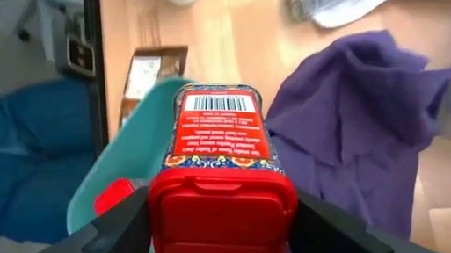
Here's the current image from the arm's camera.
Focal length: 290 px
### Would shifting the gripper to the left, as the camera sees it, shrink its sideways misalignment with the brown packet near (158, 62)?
yes

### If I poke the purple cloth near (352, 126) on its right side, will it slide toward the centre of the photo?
yes

